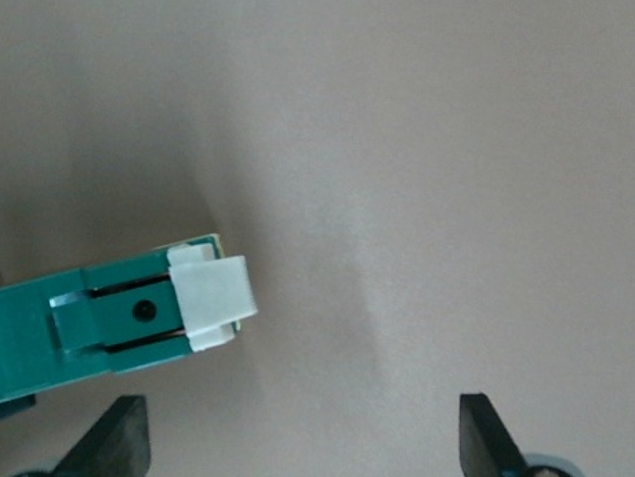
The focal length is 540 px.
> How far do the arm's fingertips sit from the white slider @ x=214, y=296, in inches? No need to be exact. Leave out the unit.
2
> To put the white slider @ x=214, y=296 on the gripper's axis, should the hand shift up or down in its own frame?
up
